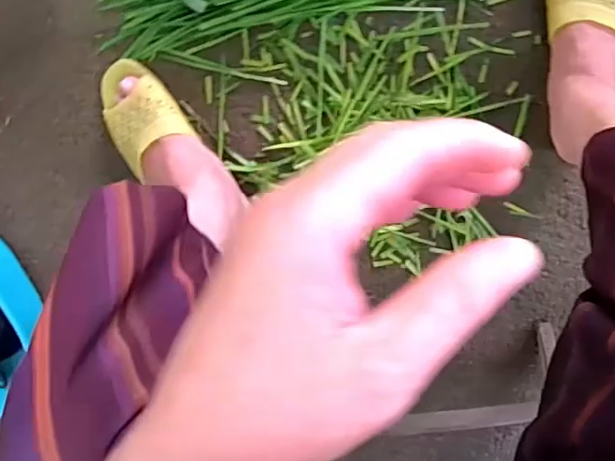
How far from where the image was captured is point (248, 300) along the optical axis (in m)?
0.15

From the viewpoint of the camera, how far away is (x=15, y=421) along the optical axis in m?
0.27

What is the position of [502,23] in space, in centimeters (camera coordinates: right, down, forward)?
(20.0, -22.5, 56.8)

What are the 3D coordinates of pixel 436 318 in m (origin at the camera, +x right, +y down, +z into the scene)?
(0.037, 0.025, 0.163)

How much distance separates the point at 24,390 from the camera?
283mm

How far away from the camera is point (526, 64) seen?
0.58 metres

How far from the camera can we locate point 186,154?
632 mm

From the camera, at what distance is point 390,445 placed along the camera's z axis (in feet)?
2.69

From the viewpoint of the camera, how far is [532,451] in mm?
357

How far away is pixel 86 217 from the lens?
1.318 ft

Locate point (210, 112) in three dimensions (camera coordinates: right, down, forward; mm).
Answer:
(-117, -136, 665)

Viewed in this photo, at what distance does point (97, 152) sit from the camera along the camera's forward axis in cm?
71.0
